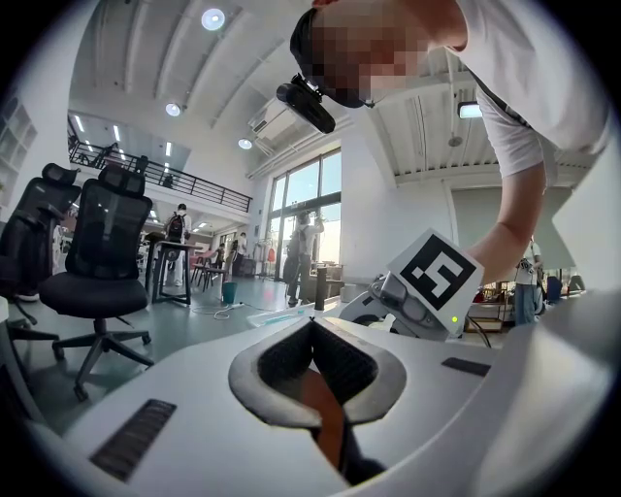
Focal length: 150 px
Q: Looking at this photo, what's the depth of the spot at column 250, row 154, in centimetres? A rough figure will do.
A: Maybe 632 centimetres.
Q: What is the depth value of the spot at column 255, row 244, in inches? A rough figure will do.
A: It's roughly 223 inches from the lens.
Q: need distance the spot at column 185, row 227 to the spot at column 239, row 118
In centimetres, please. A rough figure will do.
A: Approximately 519 centimetres.
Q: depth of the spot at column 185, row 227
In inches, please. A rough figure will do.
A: The camera is 93 inches from the spot at column 185, row 227.
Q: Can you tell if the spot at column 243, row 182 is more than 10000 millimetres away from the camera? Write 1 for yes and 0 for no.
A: 0
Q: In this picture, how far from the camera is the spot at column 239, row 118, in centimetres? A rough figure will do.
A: Roughly 442 centimetres from the viewpoint.
